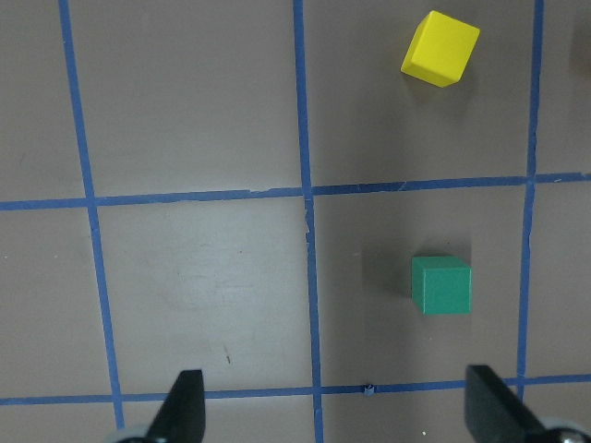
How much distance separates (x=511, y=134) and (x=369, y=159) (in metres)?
0.153

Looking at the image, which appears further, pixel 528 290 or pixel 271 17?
pixel 528 290

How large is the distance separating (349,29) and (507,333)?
38.8 centimetres

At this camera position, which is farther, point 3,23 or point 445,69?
point 3,23

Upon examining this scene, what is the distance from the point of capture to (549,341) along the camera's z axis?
0.513m

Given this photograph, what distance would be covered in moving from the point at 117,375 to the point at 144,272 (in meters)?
0.139

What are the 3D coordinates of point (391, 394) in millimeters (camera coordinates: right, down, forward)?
(109, 213, 529)

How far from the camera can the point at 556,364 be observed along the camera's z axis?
51.9 cm

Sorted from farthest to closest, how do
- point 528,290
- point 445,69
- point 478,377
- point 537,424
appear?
1. point 528,290
2. point 445,69
3. point 478,377
4. point 537,424

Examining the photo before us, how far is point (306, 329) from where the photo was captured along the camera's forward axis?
1.684 ft

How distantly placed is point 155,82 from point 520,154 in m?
0.397

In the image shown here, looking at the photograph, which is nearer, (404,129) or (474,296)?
(404,129)

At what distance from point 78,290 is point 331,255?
298 mm

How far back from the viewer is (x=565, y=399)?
0.529 m

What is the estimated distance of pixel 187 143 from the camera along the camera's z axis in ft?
1.536

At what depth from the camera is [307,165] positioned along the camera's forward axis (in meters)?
0.472

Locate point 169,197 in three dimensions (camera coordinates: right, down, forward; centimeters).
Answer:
(-14.9, -2.5, 48.2)

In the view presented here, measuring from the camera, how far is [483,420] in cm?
12.4

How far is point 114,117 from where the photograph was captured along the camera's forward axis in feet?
1.518

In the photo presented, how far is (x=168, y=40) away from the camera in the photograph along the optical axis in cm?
44.5

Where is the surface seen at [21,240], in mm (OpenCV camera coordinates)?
(-323, 23, 494)

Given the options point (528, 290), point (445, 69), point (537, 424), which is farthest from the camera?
point (528, 290)

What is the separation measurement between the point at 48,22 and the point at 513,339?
621 mm
